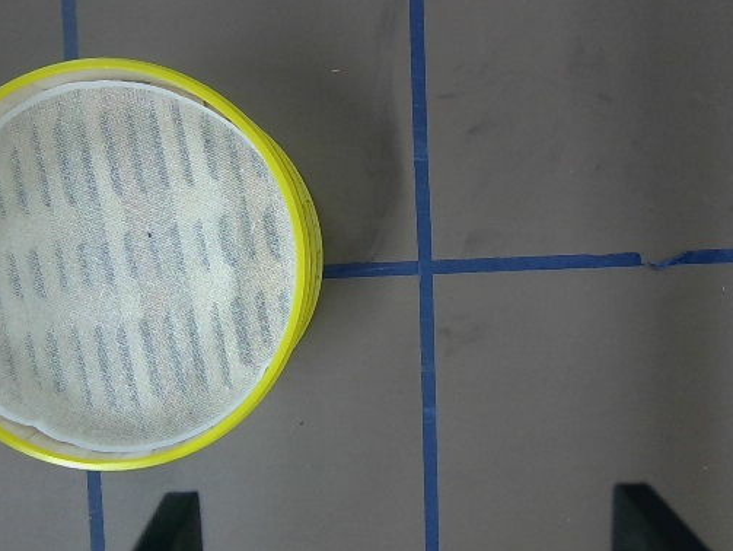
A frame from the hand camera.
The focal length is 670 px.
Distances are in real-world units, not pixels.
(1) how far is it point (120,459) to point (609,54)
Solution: approx. 0.410 meters
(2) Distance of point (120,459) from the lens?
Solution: approx. 0.381 meters
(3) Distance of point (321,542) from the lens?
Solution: approx. 0.498 meters
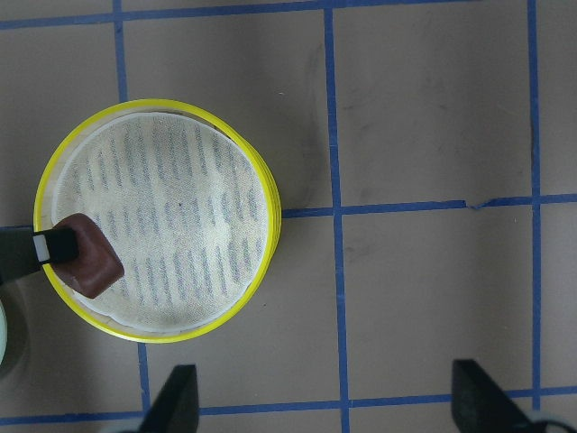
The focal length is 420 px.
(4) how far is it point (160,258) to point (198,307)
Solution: approx. 0.062 meters
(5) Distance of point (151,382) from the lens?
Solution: approx. 0.510 meters
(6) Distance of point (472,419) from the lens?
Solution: approx. 0.129 meters
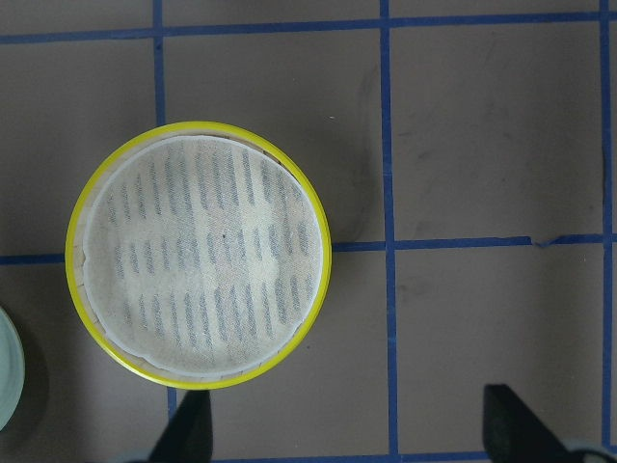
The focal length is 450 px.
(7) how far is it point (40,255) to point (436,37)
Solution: approx. 0.489 meters
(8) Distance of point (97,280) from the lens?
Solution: approx. 0.386 meters
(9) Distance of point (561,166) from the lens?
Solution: approx. 0.479 meters
